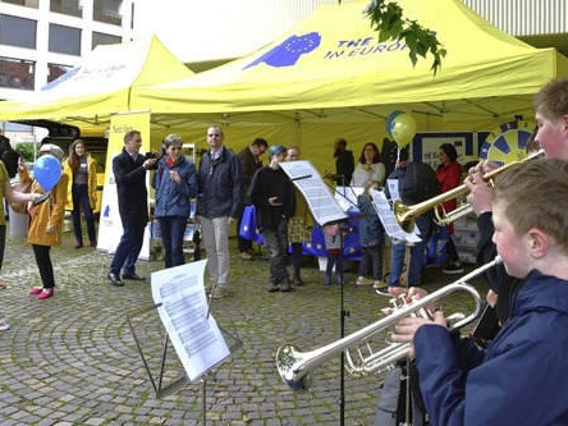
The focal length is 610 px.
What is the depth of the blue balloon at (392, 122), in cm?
853.1
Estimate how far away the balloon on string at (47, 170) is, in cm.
575.4
